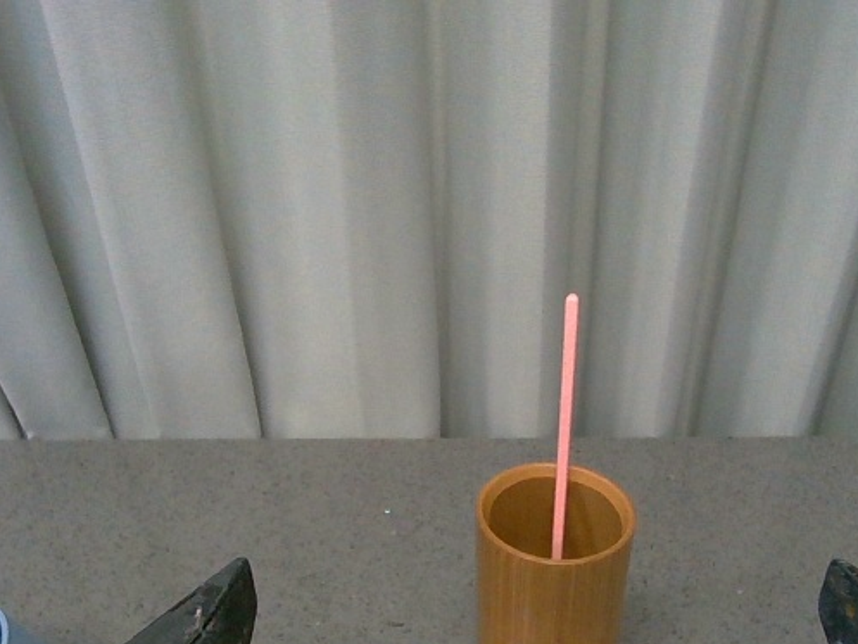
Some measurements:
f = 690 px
Query: Distance and direction, both horizontal and vertical, from the gripper's aim to the round bamboo holder seen at [555, 624] (cm)?
Result: 3.4 centimeters to the right, 18.7 centimeters down
Query: How far is it, along the gripper's heading, from the fingertips to the round bamboo holder seen at [555, 624] (cm)?
Result: 16.9 centimeters
